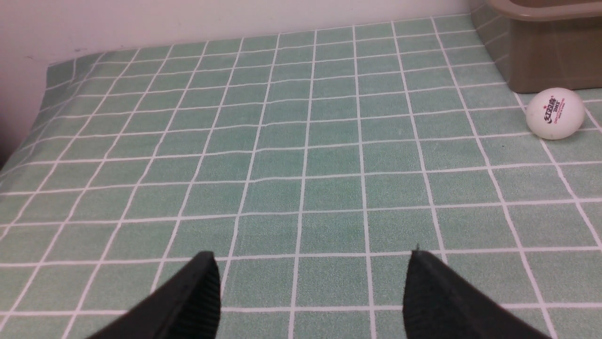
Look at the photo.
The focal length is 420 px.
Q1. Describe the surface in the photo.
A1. It is a flat green surface marked with a grid of pale lines.

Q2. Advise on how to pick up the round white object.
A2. Grip it gently on opposite sides around its middle so that it doesn't roll away.

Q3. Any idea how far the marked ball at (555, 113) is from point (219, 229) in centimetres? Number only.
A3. 27.4

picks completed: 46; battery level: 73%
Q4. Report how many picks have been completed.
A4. 46 picks have been completed.

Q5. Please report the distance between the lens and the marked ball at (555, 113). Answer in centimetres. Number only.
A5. 32.9

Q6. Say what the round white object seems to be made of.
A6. It seems to be made of hard, smooth plastic or a similar material.

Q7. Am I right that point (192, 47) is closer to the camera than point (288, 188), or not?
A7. no

